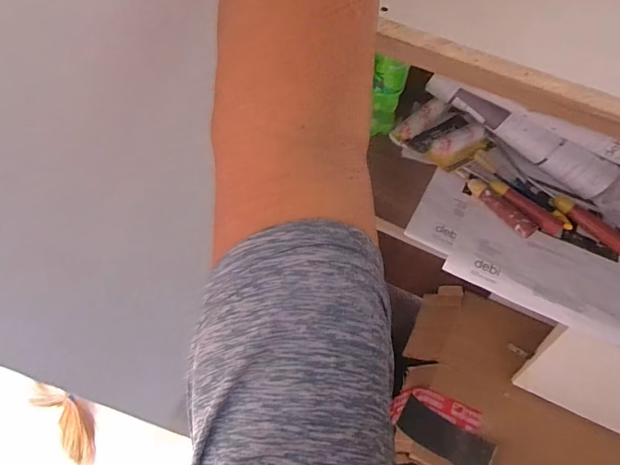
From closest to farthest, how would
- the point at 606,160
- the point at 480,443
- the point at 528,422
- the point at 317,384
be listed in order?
the point at 317,384
the point at 606,160
the point at 480,443
the point at 528,422

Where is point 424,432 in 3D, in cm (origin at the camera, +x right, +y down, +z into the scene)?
(29.9, 52.2, 106.1)

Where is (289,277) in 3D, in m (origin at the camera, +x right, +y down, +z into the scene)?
(-0.008, 0.018, 0.161)

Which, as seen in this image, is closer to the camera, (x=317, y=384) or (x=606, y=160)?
(x=317, y=384)

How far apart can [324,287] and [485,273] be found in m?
0.498

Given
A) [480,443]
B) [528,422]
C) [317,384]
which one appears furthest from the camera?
[528,422]

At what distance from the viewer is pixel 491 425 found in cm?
108.2

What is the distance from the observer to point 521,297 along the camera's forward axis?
58.3cm

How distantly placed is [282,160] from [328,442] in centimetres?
11.2

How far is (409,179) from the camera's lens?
2.237 ft

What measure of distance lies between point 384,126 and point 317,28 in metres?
0.543

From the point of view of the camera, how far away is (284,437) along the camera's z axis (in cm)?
14.9

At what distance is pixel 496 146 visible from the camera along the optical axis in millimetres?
688

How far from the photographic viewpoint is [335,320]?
0.160 m

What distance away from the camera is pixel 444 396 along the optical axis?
109.2 cm

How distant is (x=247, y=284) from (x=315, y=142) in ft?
0.220

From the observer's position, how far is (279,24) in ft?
0.552

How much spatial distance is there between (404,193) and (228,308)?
0.533 m

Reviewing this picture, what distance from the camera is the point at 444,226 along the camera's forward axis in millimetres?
629

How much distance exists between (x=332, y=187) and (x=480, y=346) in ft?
3.688

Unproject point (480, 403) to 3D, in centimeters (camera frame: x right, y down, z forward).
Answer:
(46.1, 46.2, 109.8)

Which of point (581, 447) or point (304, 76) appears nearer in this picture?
point (304, 76)

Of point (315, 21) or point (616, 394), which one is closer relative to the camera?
point (315, 21)
